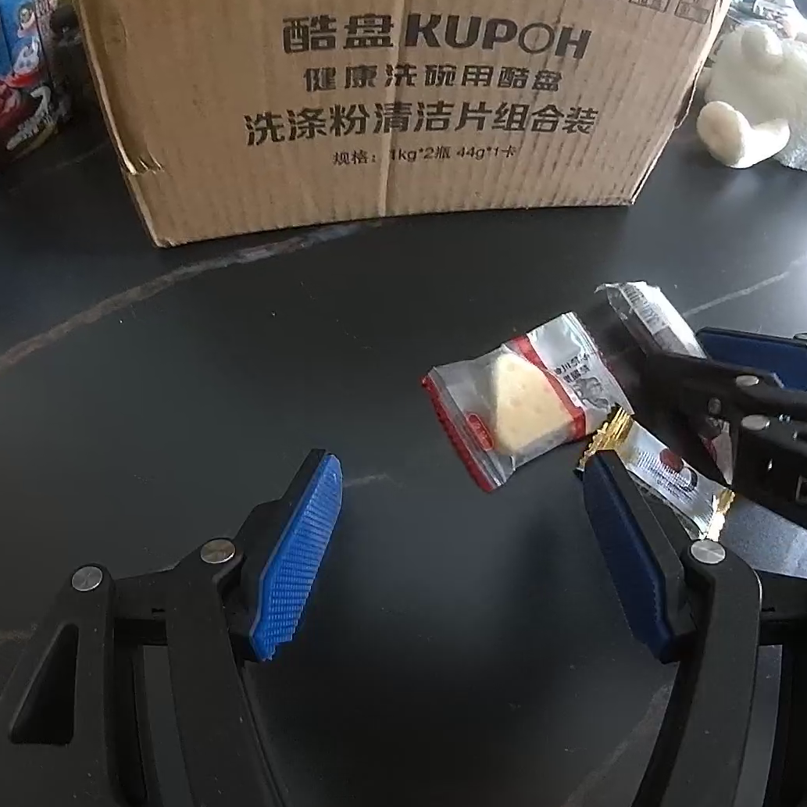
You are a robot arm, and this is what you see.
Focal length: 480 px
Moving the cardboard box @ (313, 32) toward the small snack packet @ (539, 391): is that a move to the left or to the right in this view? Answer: right
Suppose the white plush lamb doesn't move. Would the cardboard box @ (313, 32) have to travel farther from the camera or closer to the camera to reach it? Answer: farther
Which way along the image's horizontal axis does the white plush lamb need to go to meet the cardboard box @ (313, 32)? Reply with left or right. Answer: left
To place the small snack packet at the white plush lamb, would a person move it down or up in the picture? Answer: up
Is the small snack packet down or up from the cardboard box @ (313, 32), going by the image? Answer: down
